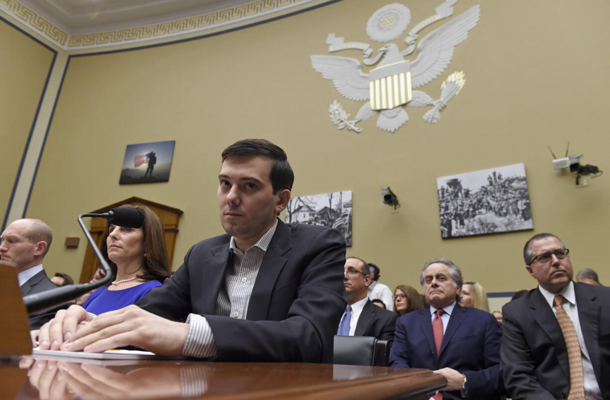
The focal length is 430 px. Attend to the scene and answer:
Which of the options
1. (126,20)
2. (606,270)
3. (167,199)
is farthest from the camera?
(126,20)

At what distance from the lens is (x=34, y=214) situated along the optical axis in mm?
8688

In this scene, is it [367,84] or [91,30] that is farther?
[91,30]

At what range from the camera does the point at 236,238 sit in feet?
5.20

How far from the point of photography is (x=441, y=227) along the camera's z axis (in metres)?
6.04

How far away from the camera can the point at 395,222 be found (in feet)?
21.0

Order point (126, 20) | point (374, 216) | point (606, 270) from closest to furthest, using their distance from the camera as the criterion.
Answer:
point (606, 270), point (374, 216), point (126, 20)

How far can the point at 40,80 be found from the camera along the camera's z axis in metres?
9.24

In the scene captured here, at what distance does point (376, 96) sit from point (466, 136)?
1.61 metres

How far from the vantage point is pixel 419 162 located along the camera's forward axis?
652cm

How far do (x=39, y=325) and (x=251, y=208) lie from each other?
4.24 ft

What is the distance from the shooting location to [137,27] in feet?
32.1

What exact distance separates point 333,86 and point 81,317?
6908 mm

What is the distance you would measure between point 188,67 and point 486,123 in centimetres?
607

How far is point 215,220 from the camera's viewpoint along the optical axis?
762cm

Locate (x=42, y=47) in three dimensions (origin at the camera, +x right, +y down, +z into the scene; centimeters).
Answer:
(-570, -331, 934)

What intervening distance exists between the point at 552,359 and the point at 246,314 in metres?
1.96

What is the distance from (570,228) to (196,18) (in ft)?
26.8

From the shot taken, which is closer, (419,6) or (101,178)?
(419,6)

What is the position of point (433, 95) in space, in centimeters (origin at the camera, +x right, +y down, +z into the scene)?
(201, -162, 670)

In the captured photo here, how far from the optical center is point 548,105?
5887 millimetres

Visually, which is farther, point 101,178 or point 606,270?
point 101,178

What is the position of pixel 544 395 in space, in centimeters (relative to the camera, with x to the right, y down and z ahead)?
(127, 104, 229)
